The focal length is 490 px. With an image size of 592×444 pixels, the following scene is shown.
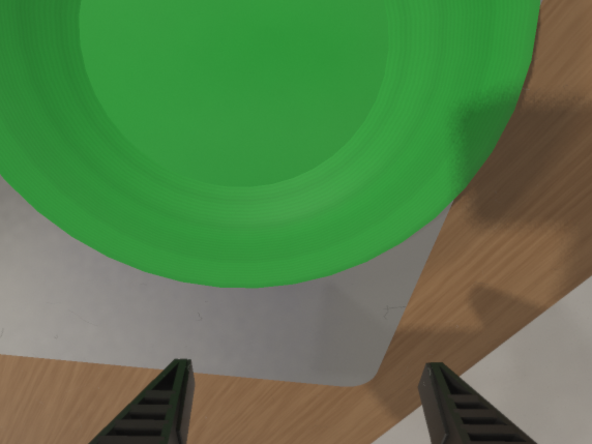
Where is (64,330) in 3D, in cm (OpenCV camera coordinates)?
(-13.7, 6.4, 28.4)

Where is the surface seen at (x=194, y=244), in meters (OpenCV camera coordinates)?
(-0.047, 0.011, 0.225)

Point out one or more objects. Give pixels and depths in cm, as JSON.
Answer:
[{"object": "plate", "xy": [234, 105], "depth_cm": 19.7}]

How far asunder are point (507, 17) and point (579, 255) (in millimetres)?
146

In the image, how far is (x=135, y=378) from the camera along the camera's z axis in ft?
1.031

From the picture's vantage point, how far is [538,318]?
1451 millimetres

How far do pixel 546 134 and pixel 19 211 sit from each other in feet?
0.796

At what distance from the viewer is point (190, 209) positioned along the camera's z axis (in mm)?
222

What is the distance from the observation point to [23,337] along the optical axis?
0.942 feet

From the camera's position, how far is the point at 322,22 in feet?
0.586

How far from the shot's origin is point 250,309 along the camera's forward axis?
0.908 ft

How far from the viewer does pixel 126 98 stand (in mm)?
194

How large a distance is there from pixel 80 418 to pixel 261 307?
6.89 inches

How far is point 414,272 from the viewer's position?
0.860 ft

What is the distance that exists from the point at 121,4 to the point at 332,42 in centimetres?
7.7
